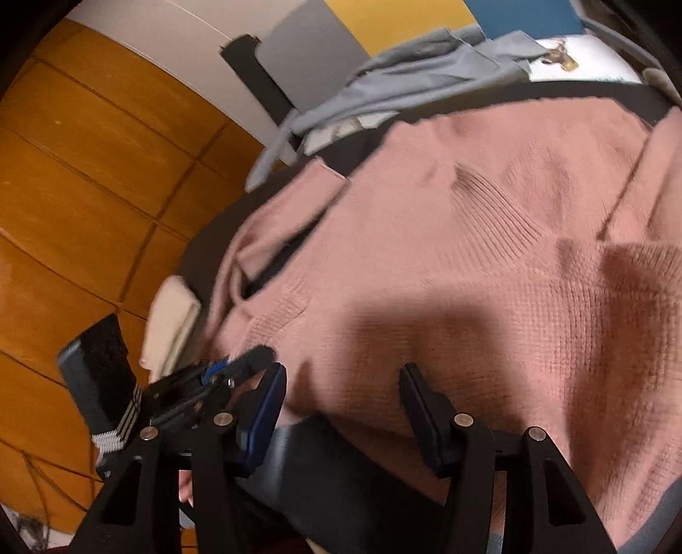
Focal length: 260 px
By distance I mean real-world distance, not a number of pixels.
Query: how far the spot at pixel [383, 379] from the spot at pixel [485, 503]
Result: 93 mm.
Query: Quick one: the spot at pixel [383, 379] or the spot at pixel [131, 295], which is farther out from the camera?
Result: The spot at pixel [131, 295].
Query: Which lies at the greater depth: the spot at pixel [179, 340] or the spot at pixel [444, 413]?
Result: The spot at pixel [179, 340].
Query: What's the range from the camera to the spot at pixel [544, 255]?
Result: 115 mm.
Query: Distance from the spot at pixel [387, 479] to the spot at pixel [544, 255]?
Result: 170 mm.
